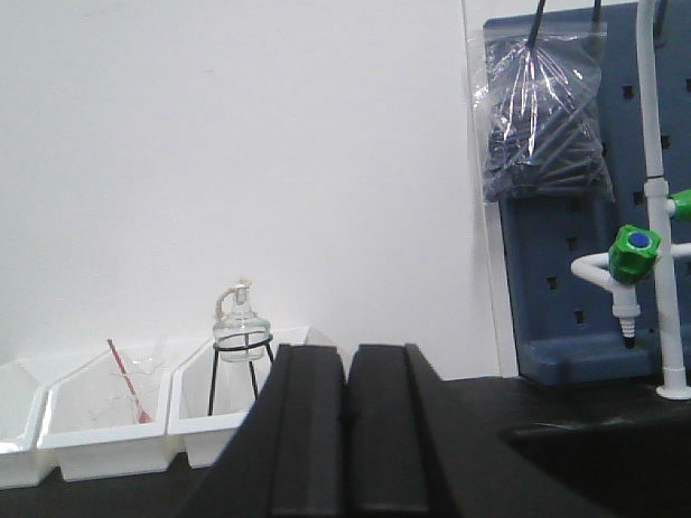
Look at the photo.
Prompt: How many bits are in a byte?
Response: Eight bits

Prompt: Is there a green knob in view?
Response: Yes, there is.

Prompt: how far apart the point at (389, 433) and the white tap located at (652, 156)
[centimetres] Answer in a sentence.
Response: From the point at (389, 433) to the white tap located at (652, 156) it is 73.4 cm.

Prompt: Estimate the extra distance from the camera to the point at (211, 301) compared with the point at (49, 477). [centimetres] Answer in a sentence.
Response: The depth gap between the point at (49, 477) and the farther point at (211, 301) is 17.3 cm.

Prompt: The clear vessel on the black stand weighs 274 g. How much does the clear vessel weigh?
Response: 274 g

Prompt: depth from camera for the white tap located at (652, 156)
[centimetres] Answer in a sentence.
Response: The white tap located at (652, 156) has a depth from the camera of 69.7 cm.

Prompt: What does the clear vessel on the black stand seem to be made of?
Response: Glass

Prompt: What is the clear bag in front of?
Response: The clear bag is in front of the blue panel.

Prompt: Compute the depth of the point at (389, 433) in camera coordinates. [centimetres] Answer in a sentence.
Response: From the lens, the point at (389, 433) is about 8.8 cm away.

